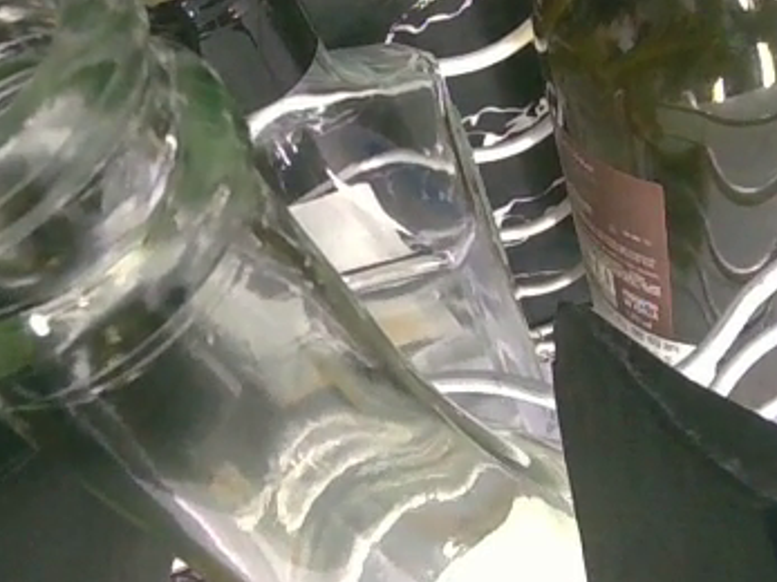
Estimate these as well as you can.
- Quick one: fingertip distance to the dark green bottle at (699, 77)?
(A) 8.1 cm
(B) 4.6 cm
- A
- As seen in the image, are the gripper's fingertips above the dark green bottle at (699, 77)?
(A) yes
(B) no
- B
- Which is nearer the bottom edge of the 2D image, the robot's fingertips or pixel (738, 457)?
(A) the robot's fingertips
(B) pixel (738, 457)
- B
